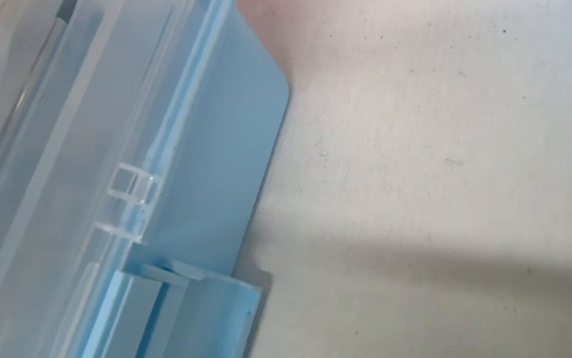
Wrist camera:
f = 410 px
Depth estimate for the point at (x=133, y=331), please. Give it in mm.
I'd say 135 millimeters.
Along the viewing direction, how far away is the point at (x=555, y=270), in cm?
14.0 centimeters from the camera.
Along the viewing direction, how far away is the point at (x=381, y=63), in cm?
I'd say 19.8 centimeters.
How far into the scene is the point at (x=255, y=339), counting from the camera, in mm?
About 179 millimeters from the camera.
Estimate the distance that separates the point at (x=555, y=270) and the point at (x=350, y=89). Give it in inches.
~4.3 inches
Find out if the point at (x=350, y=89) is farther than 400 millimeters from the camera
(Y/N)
N
